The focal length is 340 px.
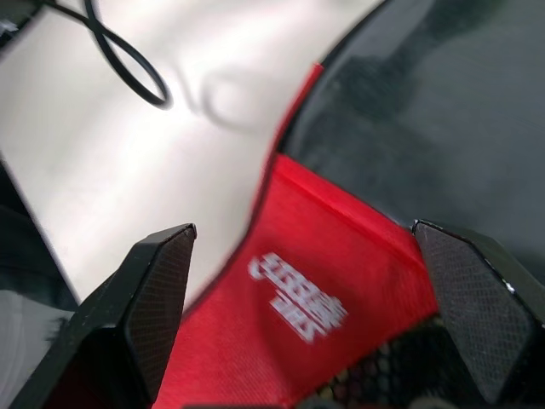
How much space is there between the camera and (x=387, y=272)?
0.350ft

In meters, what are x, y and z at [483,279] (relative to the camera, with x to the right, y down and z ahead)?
(0.045, 0.016, 0.070)

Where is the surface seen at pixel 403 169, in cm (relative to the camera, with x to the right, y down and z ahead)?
(5.0, -1.3, 12.2)

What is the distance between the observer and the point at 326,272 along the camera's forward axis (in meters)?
0.115

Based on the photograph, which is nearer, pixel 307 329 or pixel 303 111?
pixel 307 329

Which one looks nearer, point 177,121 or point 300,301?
point 300,301

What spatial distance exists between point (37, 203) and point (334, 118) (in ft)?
0.789

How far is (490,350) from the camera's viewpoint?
67mm

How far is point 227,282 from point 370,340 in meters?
0.056

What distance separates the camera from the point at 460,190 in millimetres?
110

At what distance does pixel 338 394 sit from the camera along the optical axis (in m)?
0.100

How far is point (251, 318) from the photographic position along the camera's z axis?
0.395 feet

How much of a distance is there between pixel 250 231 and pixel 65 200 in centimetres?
17.7

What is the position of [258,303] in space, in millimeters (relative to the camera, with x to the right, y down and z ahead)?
(-3, 36, 121)

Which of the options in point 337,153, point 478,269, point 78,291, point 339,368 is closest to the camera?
point 478,269

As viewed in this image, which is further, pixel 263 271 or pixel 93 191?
pixel 93 191

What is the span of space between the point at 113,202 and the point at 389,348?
185mm

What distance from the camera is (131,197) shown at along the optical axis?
0.691 feet

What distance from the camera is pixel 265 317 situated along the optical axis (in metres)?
0.118

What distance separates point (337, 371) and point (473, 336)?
44 mm

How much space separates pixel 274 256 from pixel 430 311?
5.5cm

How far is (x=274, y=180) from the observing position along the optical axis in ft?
0.457

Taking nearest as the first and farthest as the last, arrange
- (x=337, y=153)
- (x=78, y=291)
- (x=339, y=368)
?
(x=339, y=368), (x=337, y=153), (x=78, y=291)
